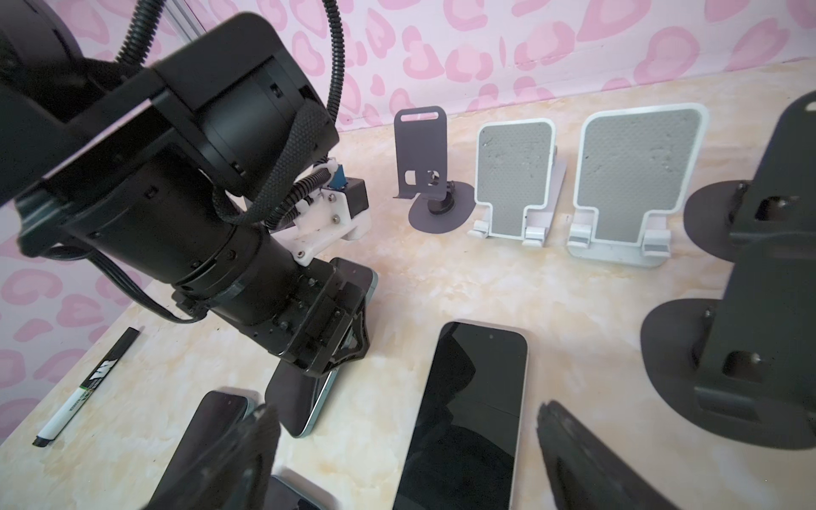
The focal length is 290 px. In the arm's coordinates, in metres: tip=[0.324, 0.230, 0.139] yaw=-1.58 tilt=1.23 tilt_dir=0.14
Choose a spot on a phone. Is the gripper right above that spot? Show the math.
Phone: at (305, 397)
Where the gripper would land: (478, 475)
Error right in the picture ~ -0.145 m
Error up in the picture ~ 0.058 m
Picture right, in the arm's axes = (cos(yaw), sin(yaw)) = (cos(-1.58), sin(-1.58)) = (-0.009, -1.000)
Picture up, in the arm's axes = (-sin(yaw), cos(yaw)) = (1.000, -0.009)
Move = error right * picture right + error up * picture up = -0.145 * (-0.009, -1.000) + 0.058 * (1.000, -0.009) = (0.059, 0.144) m
Target = tip + move = (0.324, 0.230) + (0.059, 0.144) = (0.383, 0.374) m
Distance to move = sqrt(0.059**2 + 0.144**2) = 0.156 m
Lined up (within 0.02 m)? 0.156 >= 0.02, so no
